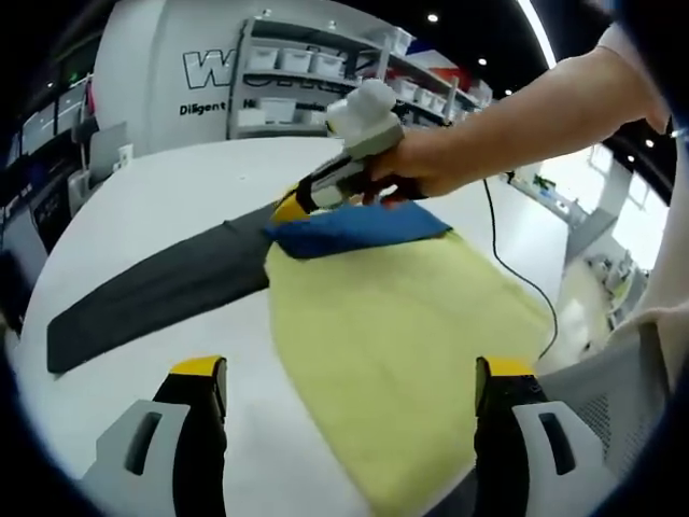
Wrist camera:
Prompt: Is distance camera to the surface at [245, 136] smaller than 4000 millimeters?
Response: yes

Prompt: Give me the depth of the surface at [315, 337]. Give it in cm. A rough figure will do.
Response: approximately 19 centimeters

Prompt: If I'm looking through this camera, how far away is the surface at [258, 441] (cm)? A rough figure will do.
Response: approximately 11 centimeters

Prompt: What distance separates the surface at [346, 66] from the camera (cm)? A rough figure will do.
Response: approximately 224 centimeters

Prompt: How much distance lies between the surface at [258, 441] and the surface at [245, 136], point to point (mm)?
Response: approximately 2634 millimeters

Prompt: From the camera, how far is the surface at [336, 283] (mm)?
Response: approximately 244 millimeters

